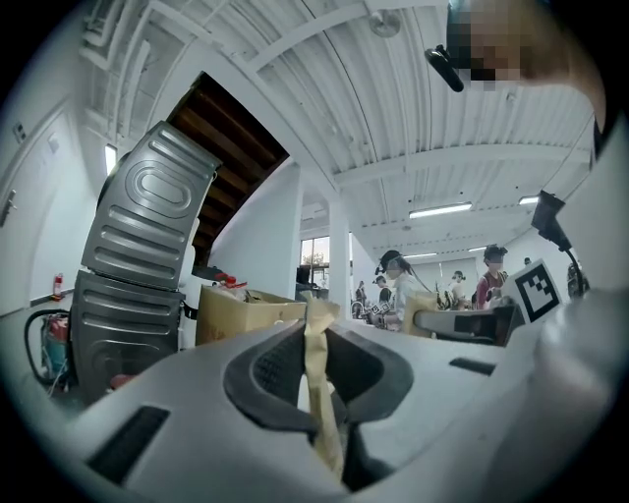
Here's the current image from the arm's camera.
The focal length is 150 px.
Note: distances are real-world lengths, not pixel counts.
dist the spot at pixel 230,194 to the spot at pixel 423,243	4.67 m.
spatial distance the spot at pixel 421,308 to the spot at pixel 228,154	1.87 m.
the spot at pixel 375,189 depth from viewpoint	2.26 m.
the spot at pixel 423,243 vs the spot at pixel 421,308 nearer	The spot at pixel 421,308.
